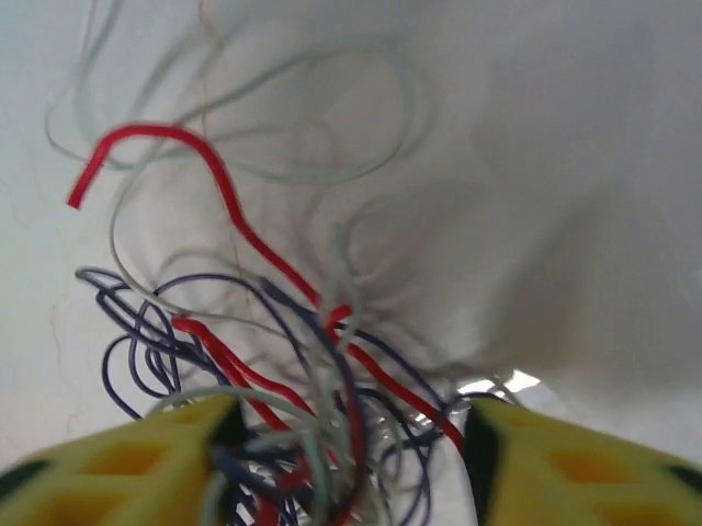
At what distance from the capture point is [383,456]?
0.409 feet

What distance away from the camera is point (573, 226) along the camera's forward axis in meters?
0.086

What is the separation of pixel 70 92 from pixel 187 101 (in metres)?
0.044

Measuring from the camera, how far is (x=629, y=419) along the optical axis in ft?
0.311

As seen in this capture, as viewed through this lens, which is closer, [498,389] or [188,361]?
[498,389]

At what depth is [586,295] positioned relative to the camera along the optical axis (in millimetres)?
90

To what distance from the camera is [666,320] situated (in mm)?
85

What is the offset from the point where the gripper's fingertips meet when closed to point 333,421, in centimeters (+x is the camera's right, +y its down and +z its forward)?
(-0.6, 1.1, 2.7)

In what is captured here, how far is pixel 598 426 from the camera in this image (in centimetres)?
9.8

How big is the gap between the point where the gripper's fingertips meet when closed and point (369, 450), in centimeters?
3.3

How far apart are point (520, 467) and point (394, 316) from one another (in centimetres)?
5.1

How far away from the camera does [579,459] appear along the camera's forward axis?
0.071m

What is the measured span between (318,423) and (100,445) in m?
0.062

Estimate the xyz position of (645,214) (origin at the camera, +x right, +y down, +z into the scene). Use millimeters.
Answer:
(56, -9, 81)

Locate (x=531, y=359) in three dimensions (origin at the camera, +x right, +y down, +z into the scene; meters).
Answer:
(0.042, 0.022, 0.099)

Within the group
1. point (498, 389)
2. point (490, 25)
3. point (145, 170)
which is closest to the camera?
point (490, 25)

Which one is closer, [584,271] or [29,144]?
[584,271]

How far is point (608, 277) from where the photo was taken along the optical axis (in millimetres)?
87

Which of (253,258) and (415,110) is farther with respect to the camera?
(253,258)

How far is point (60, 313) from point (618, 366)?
0.188 m

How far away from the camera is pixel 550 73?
7.9cm

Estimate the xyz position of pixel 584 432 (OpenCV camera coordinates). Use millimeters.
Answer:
(41, 29, 74)

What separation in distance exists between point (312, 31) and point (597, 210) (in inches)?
2.76

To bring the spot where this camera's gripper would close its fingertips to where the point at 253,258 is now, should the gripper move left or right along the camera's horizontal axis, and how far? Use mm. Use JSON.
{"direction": "left", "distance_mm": 28}

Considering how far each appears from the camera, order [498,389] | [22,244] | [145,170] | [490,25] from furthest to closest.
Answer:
1. [22,244]
2. [145,170]
3. [498,389]
4. [490,25]

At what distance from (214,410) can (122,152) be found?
8.7 cm

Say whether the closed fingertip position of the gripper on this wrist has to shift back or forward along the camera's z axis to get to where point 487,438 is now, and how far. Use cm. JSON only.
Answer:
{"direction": "back", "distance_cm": 1.7}
